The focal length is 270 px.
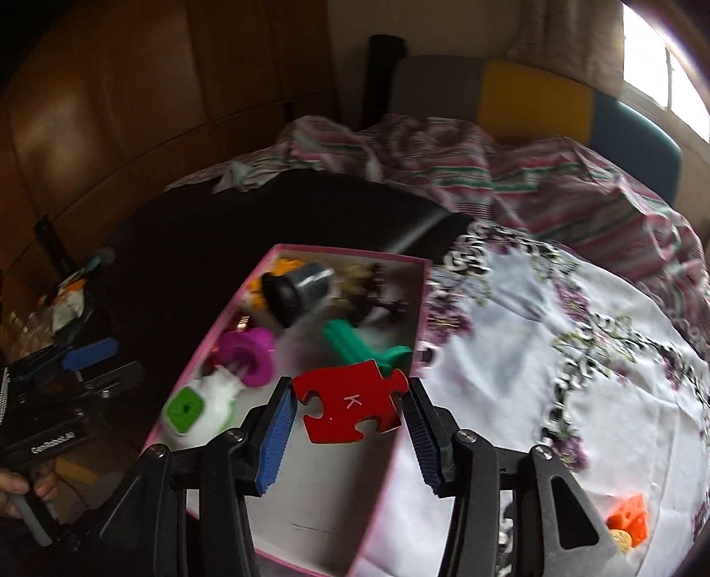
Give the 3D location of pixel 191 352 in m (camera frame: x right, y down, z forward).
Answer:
(-0.179, 0.048, 0.270)

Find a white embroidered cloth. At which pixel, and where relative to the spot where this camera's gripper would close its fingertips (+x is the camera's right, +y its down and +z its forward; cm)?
[554, 400], offset (19.6, 5.0, 6.7)

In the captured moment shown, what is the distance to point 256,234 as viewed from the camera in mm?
422

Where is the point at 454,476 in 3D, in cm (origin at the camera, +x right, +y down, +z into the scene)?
(3.0, 4.8, 6.4)

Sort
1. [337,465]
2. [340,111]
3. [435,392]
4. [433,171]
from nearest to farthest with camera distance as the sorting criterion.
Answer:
1. [337,465]
2. [435,392]
3. [433,171]
4. [340,111]

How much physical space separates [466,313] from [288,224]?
311 millimetres

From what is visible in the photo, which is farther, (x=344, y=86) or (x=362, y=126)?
(x=344, y=86)

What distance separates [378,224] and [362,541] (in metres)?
0.396

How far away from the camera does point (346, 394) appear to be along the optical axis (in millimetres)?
107

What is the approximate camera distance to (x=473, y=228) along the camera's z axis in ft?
1.206

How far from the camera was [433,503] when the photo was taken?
0.515ft

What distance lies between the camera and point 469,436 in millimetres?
75

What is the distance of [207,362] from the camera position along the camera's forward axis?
0.229 m

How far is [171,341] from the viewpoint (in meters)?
0.282

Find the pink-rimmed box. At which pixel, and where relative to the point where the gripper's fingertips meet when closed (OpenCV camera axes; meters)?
[346,255], offset (-0.004, -0.099, 0.178)

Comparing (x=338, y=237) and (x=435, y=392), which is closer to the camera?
(x=435, y=392)

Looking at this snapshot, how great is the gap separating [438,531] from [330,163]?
71.3cm

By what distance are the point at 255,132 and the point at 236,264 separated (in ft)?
3.206

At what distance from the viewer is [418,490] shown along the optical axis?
0.165 m

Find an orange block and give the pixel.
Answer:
[630, 519]
